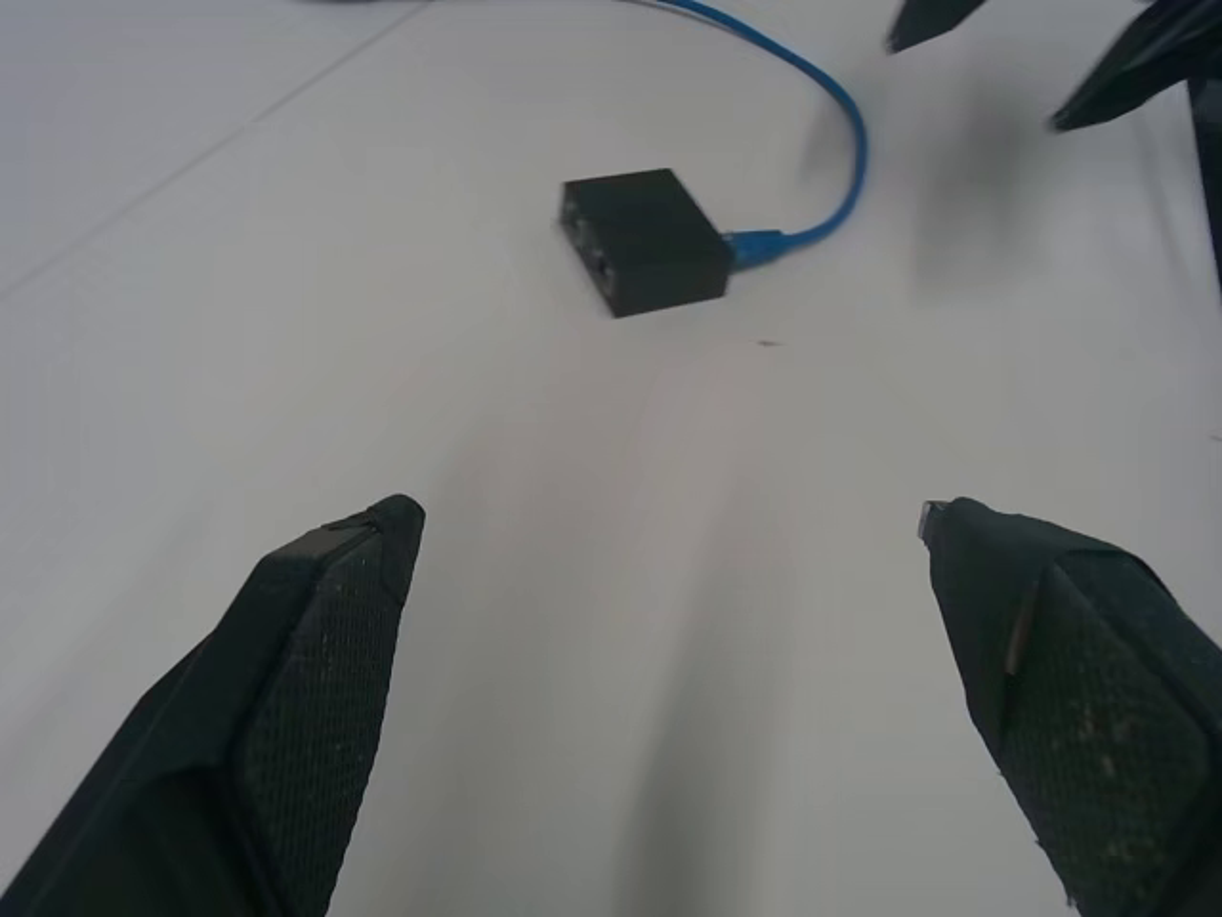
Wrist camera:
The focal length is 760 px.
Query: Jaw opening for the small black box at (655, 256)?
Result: 4.6 cm
